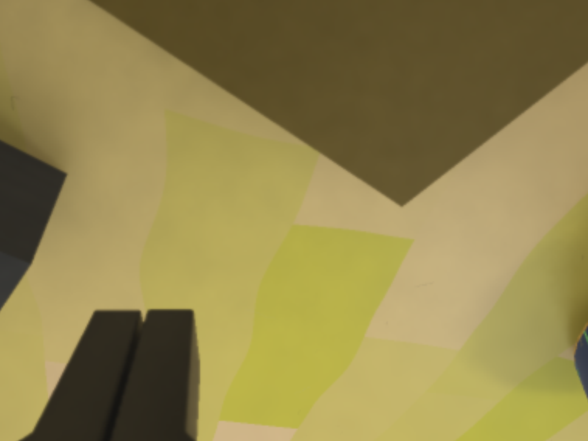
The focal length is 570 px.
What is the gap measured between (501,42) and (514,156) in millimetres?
31

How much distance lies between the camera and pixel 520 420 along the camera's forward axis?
0.689ft

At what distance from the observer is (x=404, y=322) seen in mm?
165

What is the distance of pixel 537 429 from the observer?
0.216m

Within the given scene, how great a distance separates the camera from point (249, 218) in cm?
13.5

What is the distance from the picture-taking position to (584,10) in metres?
0.097

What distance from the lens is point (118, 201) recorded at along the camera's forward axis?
13.1cm

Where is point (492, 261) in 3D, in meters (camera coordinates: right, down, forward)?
(0.051, 0.011, 0.147)

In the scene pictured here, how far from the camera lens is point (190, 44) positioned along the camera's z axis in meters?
0.100

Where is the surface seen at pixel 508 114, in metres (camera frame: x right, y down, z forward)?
(0.041, -0.020, 0.110)

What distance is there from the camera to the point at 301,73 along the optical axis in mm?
104

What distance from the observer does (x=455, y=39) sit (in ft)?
0.328

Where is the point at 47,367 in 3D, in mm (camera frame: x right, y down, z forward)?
(-81, 48, 182)
